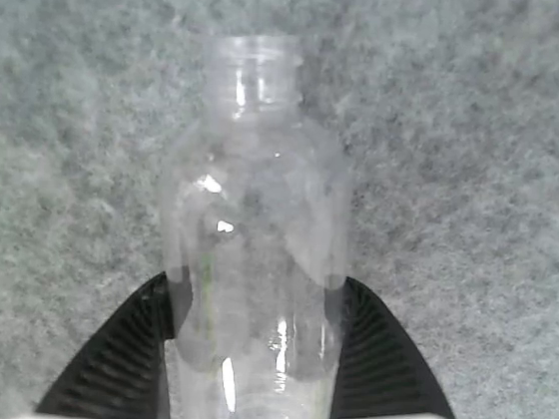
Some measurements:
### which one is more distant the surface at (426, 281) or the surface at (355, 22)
surface at (426, 281)

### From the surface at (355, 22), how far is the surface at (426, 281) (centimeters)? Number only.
7.5

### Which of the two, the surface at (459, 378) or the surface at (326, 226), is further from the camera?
surface at (459, 378)

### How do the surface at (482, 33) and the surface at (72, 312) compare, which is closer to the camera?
surface at (482, 33)

